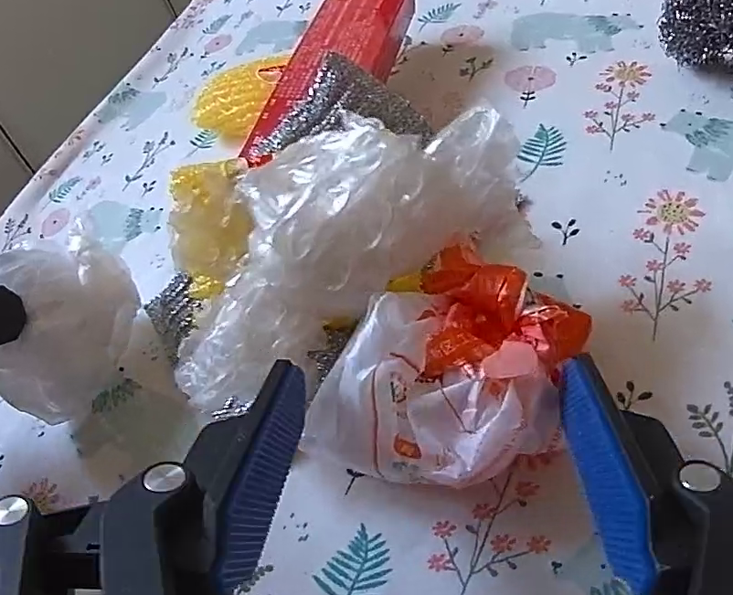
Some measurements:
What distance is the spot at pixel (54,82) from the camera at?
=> 25.5 in.
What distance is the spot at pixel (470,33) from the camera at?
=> 10.6 in.
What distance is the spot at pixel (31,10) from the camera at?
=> 22.8 in.
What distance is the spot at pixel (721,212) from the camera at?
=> 6.4 in.
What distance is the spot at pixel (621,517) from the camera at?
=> 3.0 in.
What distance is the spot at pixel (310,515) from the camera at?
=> 6.0 in.
